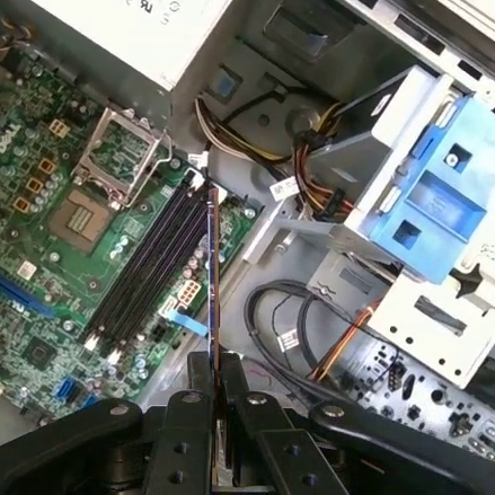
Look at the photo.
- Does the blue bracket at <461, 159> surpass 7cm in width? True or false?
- false
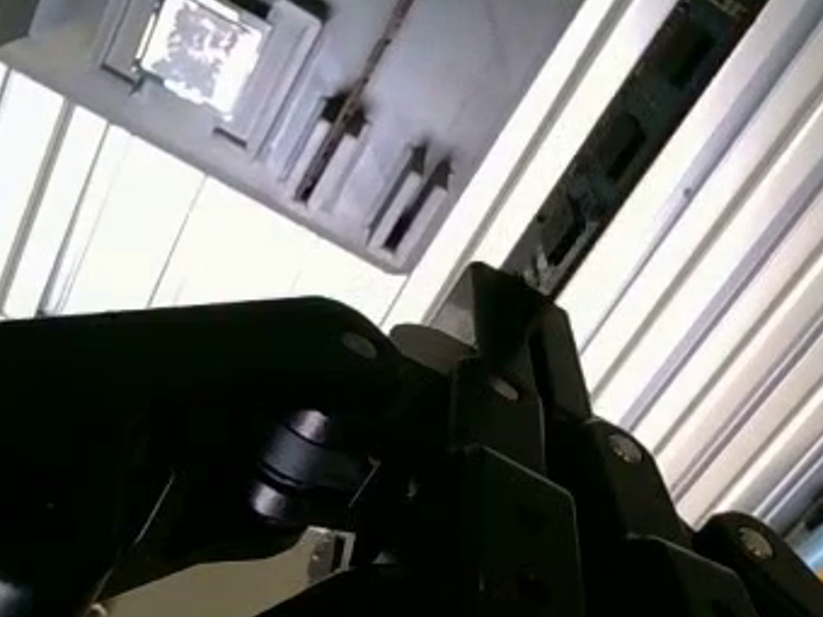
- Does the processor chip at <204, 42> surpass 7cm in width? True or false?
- false
